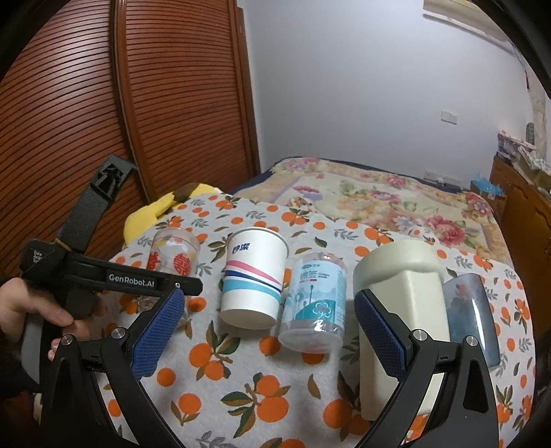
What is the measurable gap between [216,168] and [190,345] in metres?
0.97

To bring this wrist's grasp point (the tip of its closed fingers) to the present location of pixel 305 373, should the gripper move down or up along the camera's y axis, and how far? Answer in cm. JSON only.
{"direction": "down", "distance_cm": 9.1}

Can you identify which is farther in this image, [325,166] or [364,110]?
[364,110]

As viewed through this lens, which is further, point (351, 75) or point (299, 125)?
point (299, 125)

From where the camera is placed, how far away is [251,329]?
195 mm

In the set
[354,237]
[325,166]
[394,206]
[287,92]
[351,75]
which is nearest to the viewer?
[354,237]

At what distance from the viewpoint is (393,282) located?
0.439 feet

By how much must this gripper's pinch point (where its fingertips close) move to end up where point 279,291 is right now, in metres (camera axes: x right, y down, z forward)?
(0.008, 0.021, 0.060)

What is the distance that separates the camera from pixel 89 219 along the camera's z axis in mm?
115

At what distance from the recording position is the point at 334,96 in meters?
1.61

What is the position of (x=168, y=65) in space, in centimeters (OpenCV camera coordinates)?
(-40.9, -66.0, 59.8)

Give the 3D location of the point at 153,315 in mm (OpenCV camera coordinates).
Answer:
(-52, 39, 79)

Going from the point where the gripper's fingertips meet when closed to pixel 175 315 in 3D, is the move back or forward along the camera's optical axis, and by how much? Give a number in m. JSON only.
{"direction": "back", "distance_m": 0.032}

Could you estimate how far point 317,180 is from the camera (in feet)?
3.44

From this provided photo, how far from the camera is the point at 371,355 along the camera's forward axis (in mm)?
116

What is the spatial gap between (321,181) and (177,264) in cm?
96.2

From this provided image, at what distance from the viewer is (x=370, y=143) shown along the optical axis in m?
1.72

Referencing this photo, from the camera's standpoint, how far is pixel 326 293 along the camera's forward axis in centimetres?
16.1

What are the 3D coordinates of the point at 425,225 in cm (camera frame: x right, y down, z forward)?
(65.5, -1.3, 71.8)

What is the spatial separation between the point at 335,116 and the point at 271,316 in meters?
2.02

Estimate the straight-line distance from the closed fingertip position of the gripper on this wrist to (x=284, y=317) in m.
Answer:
0.05

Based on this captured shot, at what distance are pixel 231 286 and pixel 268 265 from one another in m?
0.04

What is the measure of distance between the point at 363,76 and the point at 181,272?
203.2 cm

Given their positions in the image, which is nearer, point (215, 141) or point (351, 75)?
point (215, 141)

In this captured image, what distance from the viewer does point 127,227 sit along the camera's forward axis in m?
0.50

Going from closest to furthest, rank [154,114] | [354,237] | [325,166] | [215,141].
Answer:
[354,237], [154,114], [215,141], [325,166]

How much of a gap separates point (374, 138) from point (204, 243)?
192.8cm
